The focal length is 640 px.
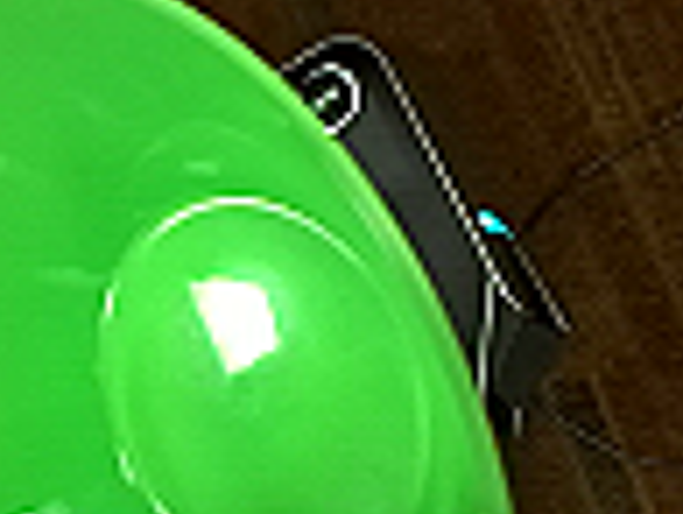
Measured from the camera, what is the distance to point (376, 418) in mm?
162

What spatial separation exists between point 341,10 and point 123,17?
2.484 ft

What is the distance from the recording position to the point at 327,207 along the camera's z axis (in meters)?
0.16

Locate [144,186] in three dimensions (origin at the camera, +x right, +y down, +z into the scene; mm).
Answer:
(-56, -20, 183)

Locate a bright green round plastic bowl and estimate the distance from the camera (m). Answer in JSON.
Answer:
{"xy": [123, 306], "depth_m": 0.196}

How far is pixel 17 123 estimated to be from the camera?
0.561 ft

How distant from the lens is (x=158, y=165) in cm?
17.7

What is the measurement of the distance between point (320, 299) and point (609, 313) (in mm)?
664

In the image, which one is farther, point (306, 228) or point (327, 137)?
point (306, 228)

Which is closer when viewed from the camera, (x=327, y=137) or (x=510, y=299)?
(x=327, y=137)

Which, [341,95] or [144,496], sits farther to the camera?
[341,95]

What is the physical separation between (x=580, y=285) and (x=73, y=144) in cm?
68.6

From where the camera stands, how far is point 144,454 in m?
0.19

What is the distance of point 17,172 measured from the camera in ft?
0.59

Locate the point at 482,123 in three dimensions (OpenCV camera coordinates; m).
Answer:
(0.173, -0.164, 0.781)

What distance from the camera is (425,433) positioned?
0.503 ft

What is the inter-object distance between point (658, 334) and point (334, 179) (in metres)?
0.72

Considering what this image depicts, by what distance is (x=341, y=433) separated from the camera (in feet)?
0.55
